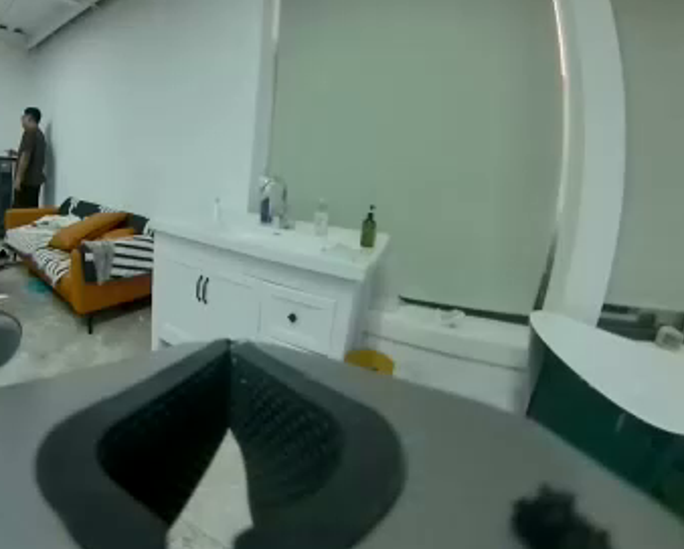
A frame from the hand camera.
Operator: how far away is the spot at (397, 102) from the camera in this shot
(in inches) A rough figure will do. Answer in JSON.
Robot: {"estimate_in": 57}
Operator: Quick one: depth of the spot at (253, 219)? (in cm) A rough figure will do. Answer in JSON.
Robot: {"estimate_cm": 157}
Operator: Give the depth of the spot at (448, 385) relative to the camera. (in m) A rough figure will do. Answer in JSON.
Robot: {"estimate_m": 1.54}
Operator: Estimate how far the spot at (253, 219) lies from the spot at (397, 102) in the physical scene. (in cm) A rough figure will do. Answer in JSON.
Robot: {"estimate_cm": 98}
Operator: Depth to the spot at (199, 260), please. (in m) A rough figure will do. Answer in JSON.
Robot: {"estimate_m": 1.21}
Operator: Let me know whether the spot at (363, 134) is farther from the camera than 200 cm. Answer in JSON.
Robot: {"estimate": false}
